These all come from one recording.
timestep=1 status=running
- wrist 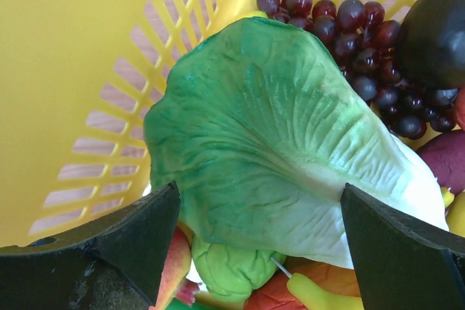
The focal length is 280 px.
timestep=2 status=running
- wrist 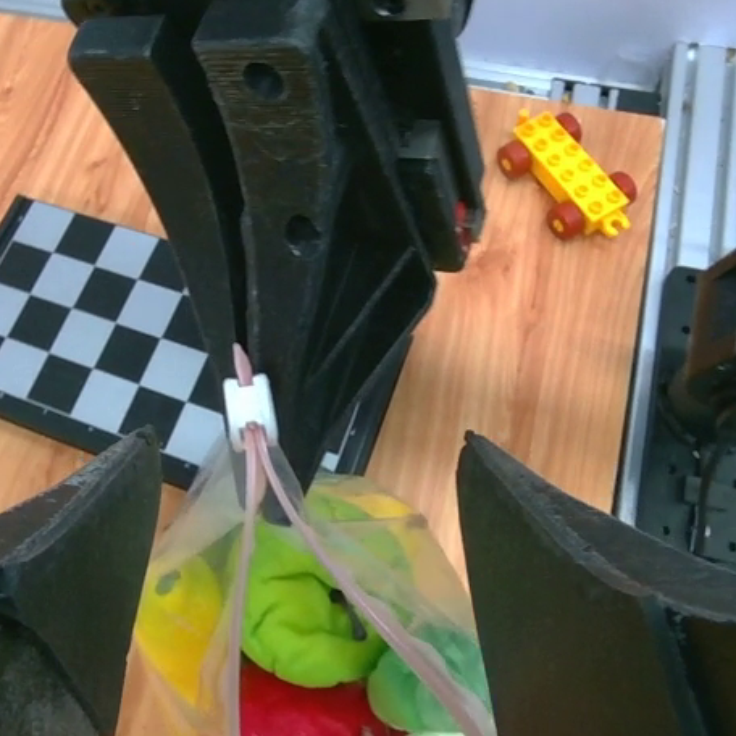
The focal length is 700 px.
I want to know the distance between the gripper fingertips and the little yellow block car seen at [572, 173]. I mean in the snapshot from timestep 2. Looks like 43.0 cm.
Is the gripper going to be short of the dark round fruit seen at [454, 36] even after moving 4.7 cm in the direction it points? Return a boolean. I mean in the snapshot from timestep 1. true
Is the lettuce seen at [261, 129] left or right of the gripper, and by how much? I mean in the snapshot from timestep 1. 0.1 cm right, roughly.
